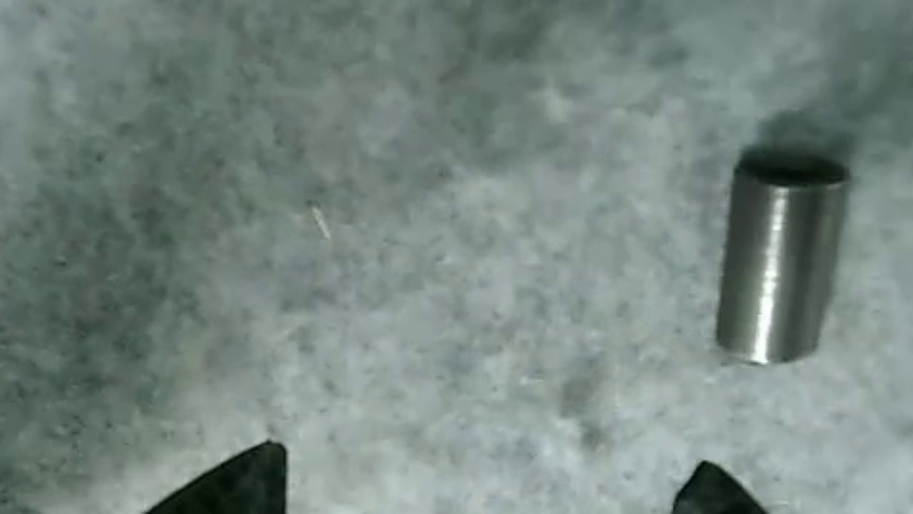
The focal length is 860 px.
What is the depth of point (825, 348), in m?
0.17
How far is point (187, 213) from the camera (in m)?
0.17
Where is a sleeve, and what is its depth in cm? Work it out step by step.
Position in the image: (783, 257)
Endpoints: (766, 363), (795, 148)
Size in the image = sqrt((795 - 766)^2 + (363 - 148)^2) = 217 px
True size ≈ 3.9 cm
Depth = focal length * true size / size in the image = 860 * 3.9 / 217 = 15.5 cm
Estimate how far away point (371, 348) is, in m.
0.18
